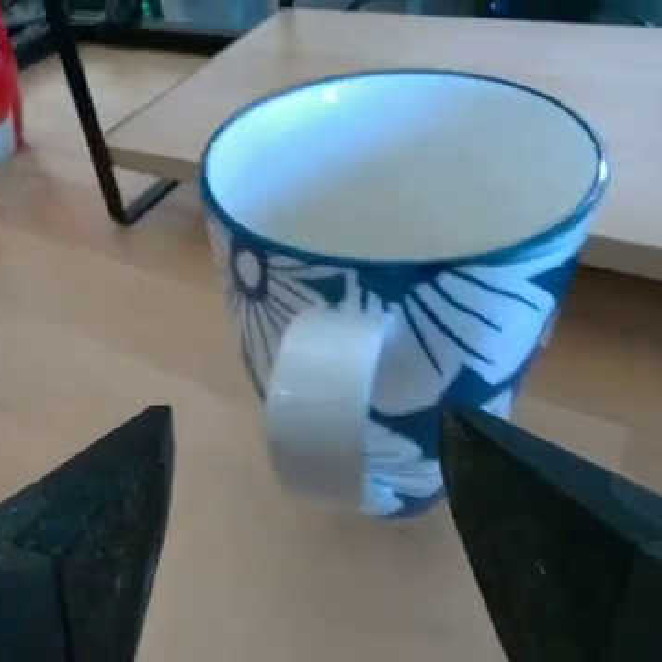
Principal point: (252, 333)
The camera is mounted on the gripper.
<question>hey, could you tell me where the blue mug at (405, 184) is compared to the gripper's fingertips? i'd like x, y, z in m, with the camera's axes being x right, y down, z forward.</question>
<answer>[0.029, -0.056, 0.044]</answer>
<question>Tell me the x, y and z of the white handle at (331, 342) as seen from the camera, in m, with x right, y down, z forward.</question>
<answer>[0.015, 0.002, 0.110]</answer>
